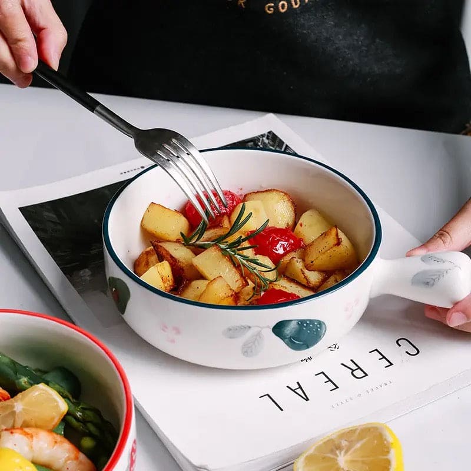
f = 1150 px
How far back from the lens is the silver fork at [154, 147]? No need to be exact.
about 67 centimetres

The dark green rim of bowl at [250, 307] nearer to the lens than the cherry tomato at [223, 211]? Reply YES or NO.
YES

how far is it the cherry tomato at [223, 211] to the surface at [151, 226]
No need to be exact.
about 4 centimetres

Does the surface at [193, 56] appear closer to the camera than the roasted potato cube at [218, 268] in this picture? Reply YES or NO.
NO

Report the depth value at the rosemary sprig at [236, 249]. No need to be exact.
about 64 centimetres

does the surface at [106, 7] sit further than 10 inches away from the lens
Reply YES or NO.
YES

